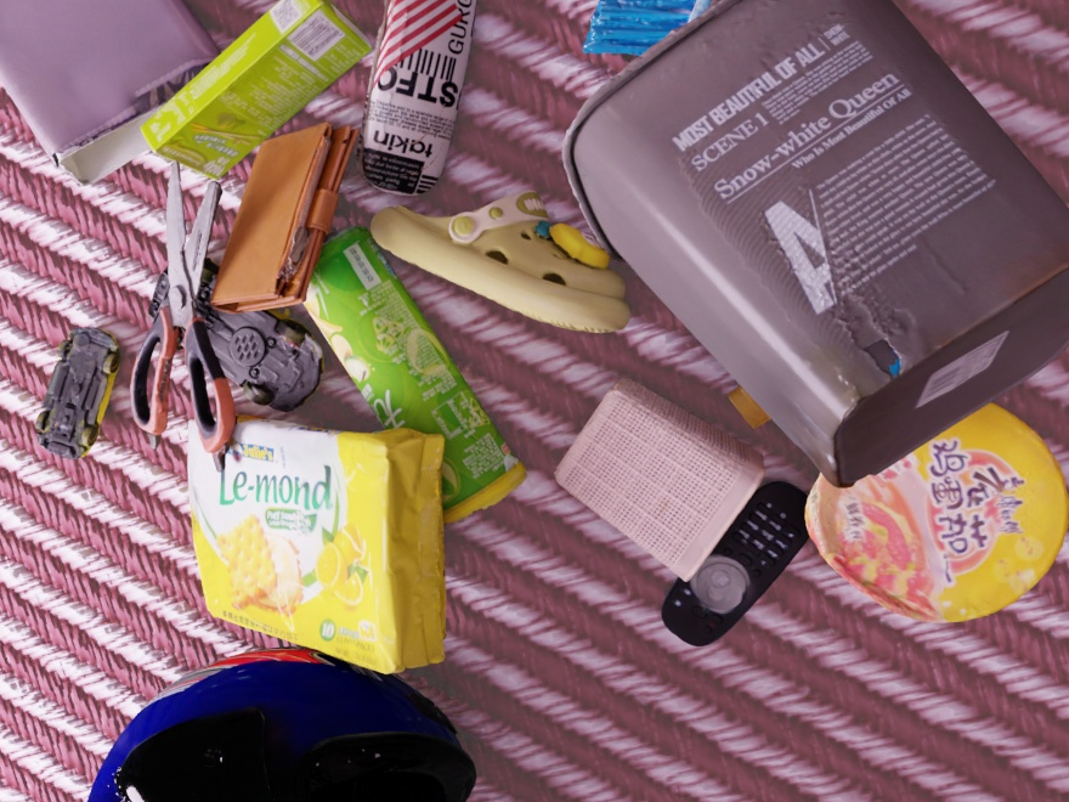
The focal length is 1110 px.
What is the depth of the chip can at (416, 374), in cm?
79.4
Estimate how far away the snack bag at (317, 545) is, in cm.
79.2
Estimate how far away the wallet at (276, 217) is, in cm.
77.5
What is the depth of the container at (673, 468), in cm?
75.5
